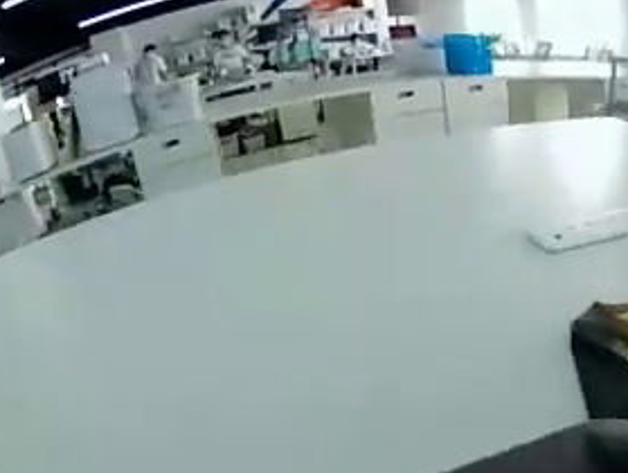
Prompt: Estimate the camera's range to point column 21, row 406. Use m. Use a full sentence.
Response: In this image, the depth of point column 21, row 406 is roughly 0.393 m.

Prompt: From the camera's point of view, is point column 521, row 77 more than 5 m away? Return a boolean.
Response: False

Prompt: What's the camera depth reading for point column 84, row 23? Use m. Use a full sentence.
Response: Seen from the camera, point column 84, row 23 lies at a depth of 6.088 m.

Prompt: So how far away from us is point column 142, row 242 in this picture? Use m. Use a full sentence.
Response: Point column 142, row 242 lies at roughly 0.742 m from the camera.

